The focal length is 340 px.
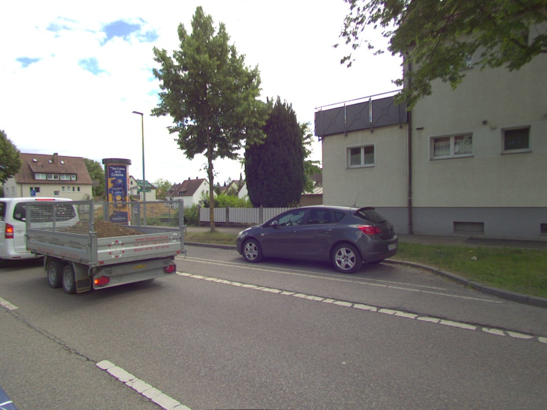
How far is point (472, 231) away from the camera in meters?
12.0

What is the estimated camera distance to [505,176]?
11287mm

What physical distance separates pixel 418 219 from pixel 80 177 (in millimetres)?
76577

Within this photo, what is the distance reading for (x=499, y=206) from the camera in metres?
11.4

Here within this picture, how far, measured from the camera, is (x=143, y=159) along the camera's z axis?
54.5 feet

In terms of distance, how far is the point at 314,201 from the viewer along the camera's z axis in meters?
27.4

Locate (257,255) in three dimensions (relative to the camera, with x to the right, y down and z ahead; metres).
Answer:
(-0.43, 1.30, 8.99)

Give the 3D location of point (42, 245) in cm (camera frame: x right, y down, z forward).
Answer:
(-527, 91, 742)

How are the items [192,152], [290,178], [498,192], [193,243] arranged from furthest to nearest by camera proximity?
[290,178] → [192,152] → [498,192] → [193,243]

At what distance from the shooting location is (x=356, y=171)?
1413cm

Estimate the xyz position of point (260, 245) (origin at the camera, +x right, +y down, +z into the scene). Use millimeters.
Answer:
(-349, 1031, 8876)

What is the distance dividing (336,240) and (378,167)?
6.90 m

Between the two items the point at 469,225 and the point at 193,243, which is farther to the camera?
the point at 469,225

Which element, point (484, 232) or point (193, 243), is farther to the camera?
point (484, 232)

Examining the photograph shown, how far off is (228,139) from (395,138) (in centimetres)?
688

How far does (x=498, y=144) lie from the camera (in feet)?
37.3

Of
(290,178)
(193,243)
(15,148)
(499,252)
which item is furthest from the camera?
(15,148)

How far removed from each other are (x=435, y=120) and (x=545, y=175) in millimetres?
3551

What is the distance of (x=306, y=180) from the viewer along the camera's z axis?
17.7 m

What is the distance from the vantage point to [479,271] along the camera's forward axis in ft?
23.8

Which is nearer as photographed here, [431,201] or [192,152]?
[431,201]

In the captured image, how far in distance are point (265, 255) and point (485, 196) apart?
7.73 metres

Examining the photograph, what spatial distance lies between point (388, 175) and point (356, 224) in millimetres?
6608
